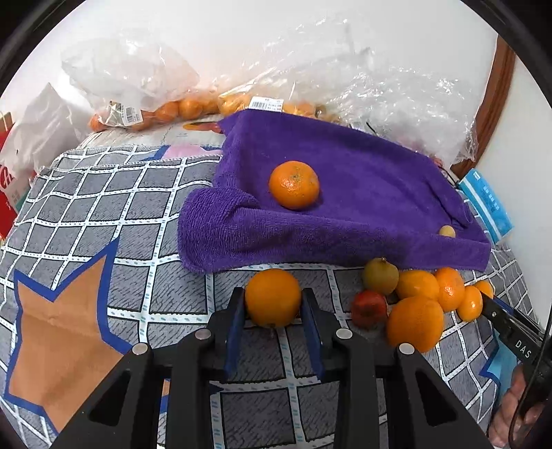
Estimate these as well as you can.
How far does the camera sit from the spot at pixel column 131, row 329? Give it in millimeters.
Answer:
It's roughly 95 millimeters from the lens.
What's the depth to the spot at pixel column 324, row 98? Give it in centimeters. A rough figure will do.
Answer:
Estimated at 30 centimeters.
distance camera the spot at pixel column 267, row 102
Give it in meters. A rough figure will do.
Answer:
Its depth is about 0.28 meters.
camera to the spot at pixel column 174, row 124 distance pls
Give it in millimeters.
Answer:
Approximately 262 millimeters.
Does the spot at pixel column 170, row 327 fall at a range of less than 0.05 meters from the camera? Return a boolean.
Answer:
false
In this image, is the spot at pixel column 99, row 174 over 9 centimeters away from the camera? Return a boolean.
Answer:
true
